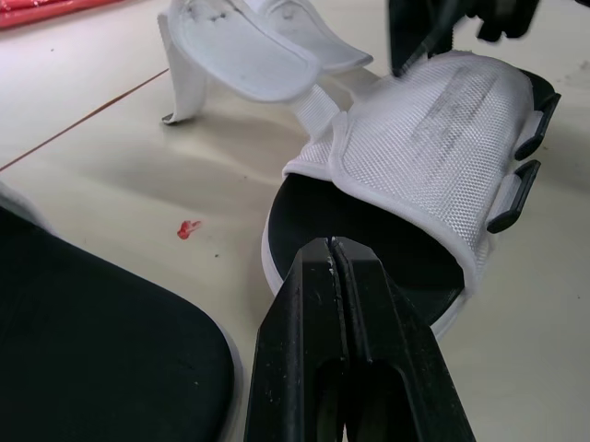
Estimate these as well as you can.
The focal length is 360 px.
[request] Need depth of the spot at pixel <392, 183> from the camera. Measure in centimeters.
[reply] 12.5 centimeters
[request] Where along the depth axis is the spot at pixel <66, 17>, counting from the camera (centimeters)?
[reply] 40.8 centimeters
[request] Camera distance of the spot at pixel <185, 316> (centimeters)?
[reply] 12.6 centimeters
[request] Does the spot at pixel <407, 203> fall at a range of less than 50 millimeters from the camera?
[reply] no
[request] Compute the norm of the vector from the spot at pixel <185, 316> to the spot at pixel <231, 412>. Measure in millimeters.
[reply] 35 millimeters
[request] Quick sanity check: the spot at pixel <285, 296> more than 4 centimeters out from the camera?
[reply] yes
